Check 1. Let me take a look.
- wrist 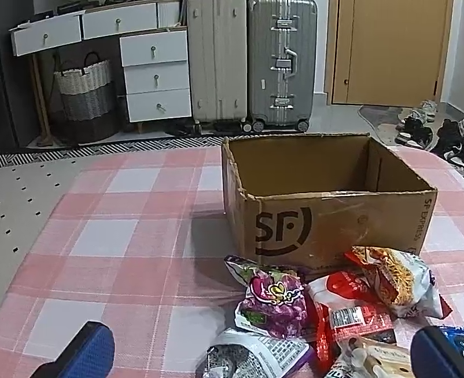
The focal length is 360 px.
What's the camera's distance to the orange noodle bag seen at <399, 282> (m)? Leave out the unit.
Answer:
0.319
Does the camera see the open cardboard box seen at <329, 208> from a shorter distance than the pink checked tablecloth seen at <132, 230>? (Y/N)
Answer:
Y.
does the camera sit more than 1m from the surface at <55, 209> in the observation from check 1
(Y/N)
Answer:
N.
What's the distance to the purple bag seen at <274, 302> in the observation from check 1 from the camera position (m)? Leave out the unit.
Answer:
0.331
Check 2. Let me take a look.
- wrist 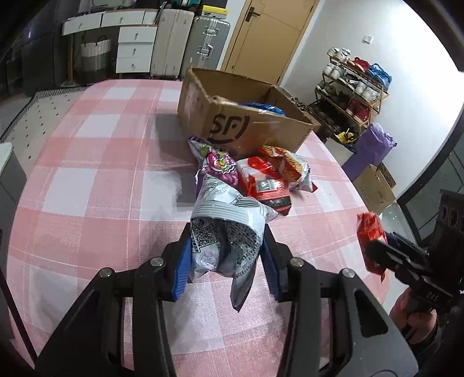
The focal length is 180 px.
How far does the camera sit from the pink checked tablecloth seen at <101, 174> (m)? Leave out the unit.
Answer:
0.259
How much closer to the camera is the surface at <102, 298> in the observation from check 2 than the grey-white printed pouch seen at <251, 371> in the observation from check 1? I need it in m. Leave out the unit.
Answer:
0.210
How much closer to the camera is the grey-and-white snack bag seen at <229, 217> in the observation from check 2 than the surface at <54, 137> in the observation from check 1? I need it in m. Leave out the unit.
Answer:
2.204
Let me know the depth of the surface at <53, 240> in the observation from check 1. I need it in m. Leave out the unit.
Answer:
0.502
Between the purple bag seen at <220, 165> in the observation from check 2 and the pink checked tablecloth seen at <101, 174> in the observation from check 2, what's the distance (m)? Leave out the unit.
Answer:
0.213
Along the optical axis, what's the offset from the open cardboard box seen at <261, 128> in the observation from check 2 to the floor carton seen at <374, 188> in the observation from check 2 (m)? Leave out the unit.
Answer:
0.939
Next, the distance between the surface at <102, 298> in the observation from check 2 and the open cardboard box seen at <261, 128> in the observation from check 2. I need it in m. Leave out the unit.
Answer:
0.337
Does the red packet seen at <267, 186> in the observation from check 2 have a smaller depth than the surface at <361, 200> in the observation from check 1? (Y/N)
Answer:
Y.
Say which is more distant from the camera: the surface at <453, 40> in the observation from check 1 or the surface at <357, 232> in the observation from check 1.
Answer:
surface at <453, 40> in the observation from check 1
